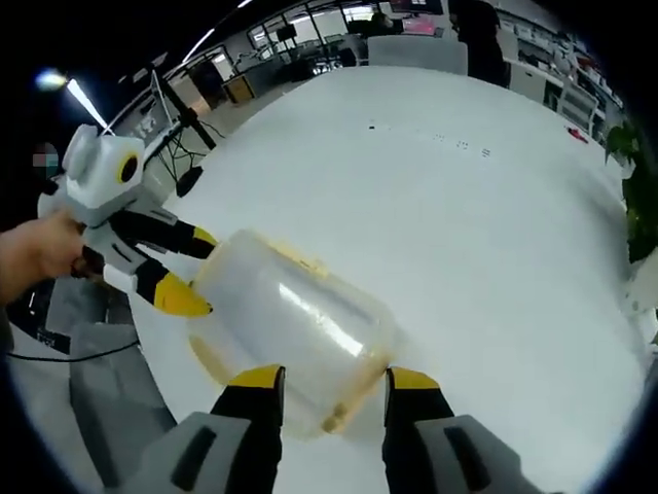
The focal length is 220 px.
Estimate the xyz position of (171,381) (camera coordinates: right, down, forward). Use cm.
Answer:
(-24.0, 17.9, 22.3)

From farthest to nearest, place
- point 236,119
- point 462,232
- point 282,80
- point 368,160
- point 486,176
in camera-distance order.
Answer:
point 282,80 > point 236,119 > point 368,160 > point 486,176 > point 462,232

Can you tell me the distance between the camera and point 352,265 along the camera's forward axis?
0.230m

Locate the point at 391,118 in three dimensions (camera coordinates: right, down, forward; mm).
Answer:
(120, -286, 349)

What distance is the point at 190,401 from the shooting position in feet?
0.661

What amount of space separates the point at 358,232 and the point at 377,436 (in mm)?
217

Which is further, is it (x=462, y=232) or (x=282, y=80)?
(x=282, y=80)

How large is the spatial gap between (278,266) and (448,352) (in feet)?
0.585

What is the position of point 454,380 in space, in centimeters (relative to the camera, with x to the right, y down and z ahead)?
(11.1, 10.5, 14.9)

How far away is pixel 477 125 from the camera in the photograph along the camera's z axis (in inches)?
11.30

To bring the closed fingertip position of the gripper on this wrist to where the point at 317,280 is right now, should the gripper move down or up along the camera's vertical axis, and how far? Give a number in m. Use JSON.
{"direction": "up", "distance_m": 0.039}

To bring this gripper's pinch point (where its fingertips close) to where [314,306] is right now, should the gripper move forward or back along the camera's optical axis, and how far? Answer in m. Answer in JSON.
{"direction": "forward", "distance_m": 0.050}

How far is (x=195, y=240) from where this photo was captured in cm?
19.0

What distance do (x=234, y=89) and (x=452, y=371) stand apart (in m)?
5.219

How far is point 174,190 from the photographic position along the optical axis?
1.654 ft

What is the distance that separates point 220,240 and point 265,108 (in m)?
0.585

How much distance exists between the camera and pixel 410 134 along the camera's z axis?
1.019 feet

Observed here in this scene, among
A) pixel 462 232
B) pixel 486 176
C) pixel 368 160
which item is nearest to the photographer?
pixel 462 232

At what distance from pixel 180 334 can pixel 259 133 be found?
506 mm

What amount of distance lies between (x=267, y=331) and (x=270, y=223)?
16.8cm

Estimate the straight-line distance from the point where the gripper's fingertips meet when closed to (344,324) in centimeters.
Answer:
4.1

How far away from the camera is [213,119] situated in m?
3.441

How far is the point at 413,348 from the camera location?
0.175 metres

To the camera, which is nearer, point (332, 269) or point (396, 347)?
point (396, 347)

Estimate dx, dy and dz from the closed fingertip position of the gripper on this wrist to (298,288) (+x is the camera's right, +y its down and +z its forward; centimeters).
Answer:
(-3.9, -3.3, 5.8)

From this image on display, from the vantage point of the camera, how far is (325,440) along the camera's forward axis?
0.502 ft
